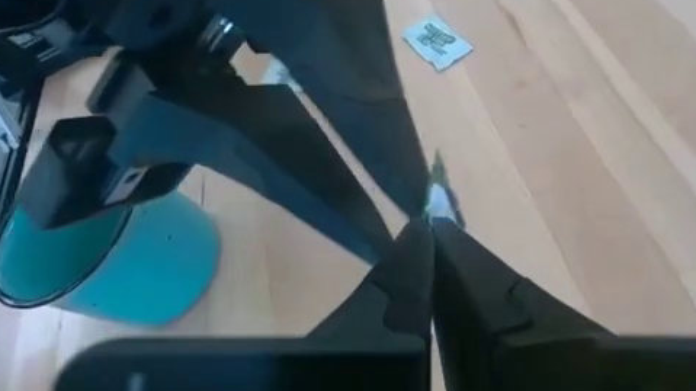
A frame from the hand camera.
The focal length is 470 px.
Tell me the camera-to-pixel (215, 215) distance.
about 37.8 centimeters
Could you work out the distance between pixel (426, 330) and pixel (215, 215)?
about 33.7 centimeters
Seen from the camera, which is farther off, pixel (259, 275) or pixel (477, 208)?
pixel (259, 275)
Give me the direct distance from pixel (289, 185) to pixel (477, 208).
about 18.3 centimeters
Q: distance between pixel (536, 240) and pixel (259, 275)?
about 18.5 centimeters
